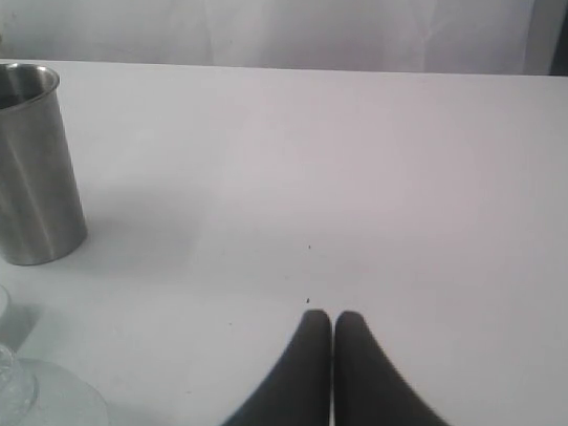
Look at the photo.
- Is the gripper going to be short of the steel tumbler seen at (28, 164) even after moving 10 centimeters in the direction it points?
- yes
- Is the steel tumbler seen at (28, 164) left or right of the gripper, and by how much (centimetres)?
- 19 centimeters left
